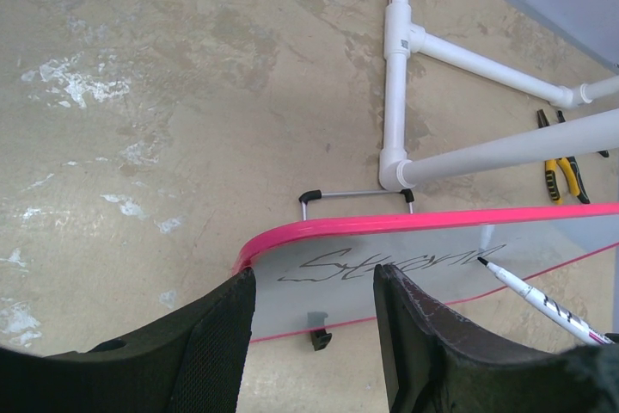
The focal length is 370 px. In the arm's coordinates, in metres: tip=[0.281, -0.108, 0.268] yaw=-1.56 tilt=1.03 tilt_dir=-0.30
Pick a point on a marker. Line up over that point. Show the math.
Marker: at (559, 314)
Going straight down, the gripper lands at: (302, 268)
Gap right in the picture ~ 0.152 m
Gap up in the picture ~ -0.030 m
Picture right, in the arm's axes = (cos(yaw), sin(yaw)) = (cos(-1.56), sin(-1.56)) = (0.011, -1.000)
Picture up, in the arm's axes = (-sin(yaw), cos(yaw)) = (1.000, 0.011)
Move = gap right * picture right + gap up * picture up = 0.152 * (0.011, -1.000) + (-0.030) * (1.000, 0.011) = (-0.028, -0.152) m
Goal = tip + move = (0.281, -0.108) + (-0.028, -0.152) = (0.253, -0.260) m
Distance to move = sqrt((-0.028)**2 + (-0.152)**2) = 0.155 m
Lined up before the move (within 0.02 m)? 0.155 >= 0.02, so no
